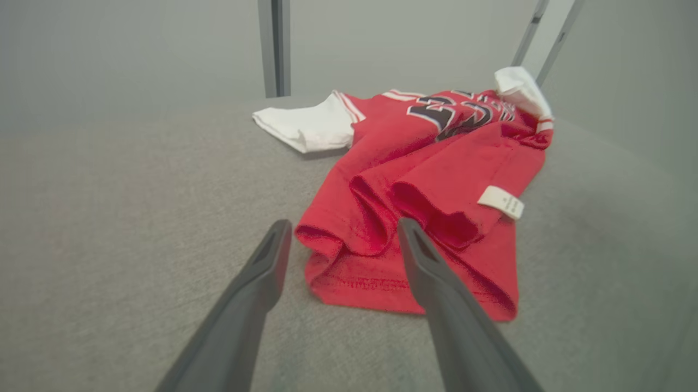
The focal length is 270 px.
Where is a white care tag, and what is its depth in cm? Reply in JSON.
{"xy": [495, 197], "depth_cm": 19.8}
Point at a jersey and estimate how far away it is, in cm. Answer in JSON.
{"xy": [447, 143], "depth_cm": 24.2}
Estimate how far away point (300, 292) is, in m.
0.14
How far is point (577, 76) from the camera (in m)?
0.89
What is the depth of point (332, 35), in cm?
65.9
